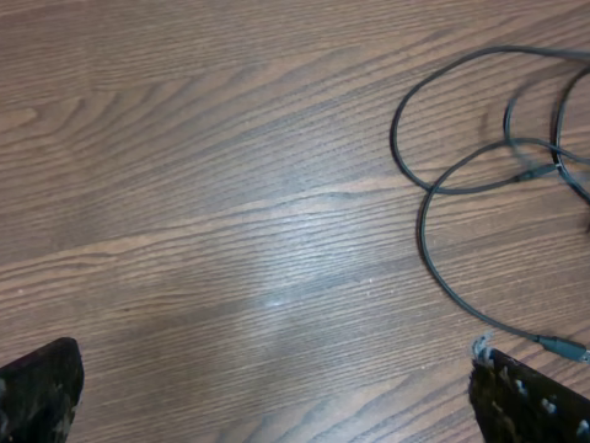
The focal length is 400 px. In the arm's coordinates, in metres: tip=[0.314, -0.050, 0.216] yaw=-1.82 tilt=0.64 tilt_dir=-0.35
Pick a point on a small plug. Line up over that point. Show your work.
Small plug: at (567, 348)
Going straight down, the gripper lands at: (258, 315)
Offset right in the image ~ 0.254 m
Offset up in the image ~ -0.025 m
Image right, in the arm's axes = (cos(yaw), sin(yaw)) = (cos(-1.82), sin(-1.82)) = (-0.247, -0.969)
Image up, in the arm's axes = (-sin(yaw), cos(yaw)) = (0.969, -0.247)
Move = offset right * image right + offset up * image up = 0.254 * (-0.247, -0.969) + (-0.025) * (0.969, -0.247) = (-0.087, -0.240) m
New position = tip + move = (0.314, -0.050) + (-0.087, -0.240) = (0.227, -0.290) m
Distance to move = sqrt((-0.087)**2 + (-0.240)**2) = 0.255 m
Lined up before moving (within 0.02 m)? 0.255 >= 0.02, so no
